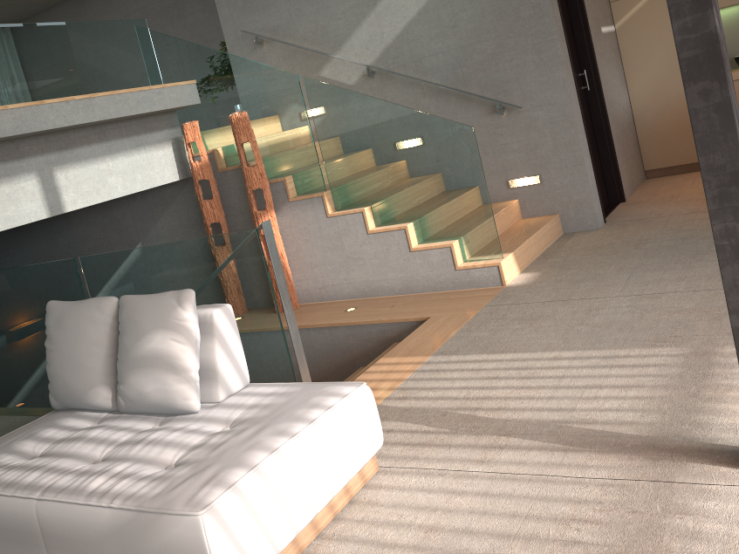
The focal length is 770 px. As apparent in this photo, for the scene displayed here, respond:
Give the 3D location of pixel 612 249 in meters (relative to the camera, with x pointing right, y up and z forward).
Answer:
(1.76, 0.21, 5.66)

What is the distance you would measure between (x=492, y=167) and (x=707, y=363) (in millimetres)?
3505

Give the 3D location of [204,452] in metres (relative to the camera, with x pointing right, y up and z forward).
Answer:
(-0.57, -0.60, 2.70)

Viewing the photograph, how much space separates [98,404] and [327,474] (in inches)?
48.3

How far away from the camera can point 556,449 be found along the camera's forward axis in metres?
3.01

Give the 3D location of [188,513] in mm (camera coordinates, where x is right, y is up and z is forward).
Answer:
(-529, -683, 2313)

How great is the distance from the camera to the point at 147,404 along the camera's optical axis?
3.22 m

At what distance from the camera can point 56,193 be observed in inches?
210

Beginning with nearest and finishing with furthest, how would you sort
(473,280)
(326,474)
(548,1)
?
(326,474) → (473,280) → (548,1)

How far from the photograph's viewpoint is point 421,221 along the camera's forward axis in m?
5.64

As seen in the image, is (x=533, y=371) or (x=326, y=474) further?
(x=533, y=371)

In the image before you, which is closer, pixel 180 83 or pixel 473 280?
pixel 473 280

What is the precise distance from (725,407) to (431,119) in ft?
9.73

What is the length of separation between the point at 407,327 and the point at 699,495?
2.82 m

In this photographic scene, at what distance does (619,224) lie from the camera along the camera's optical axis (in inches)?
250

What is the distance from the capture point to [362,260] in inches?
232

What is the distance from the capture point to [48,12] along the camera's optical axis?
1244 centimetres

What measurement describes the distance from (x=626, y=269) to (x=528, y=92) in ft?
6.34

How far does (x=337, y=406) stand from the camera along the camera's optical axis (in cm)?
290

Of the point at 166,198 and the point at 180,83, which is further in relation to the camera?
the point at 166,198

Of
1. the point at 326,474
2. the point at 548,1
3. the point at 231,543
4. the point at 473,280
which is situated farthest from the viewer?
the point at 548,1

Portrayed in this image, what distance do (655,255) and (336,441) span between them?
3.22 meters

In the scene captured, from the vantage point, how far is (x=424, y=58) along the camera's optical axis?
6639 millimetres
